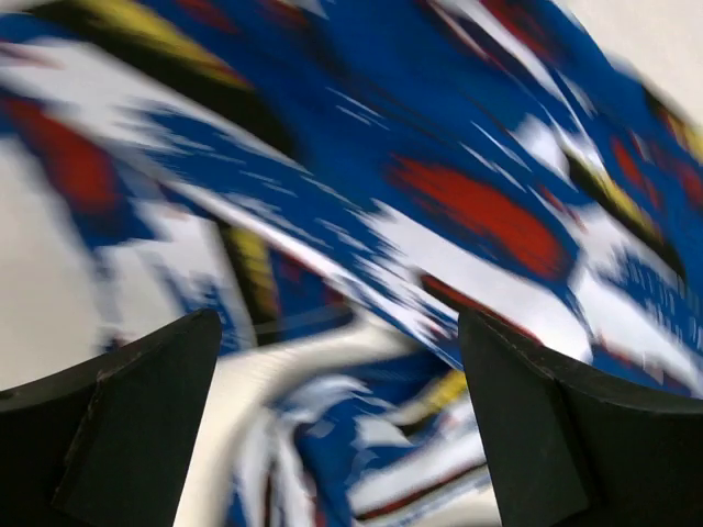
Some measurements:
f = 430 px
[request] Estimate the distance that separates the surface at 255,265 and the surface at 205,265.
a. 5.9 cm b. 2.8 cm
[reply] b
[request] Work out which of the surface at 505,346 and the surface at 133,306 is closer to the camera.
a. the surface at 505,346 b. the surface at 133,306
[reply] a
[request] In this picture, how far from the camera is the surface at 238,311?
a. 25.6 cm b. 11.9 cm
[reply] a
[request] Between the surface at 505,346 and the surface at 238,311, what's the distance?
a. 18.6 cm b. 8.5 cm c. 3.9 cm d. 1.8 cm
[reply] a
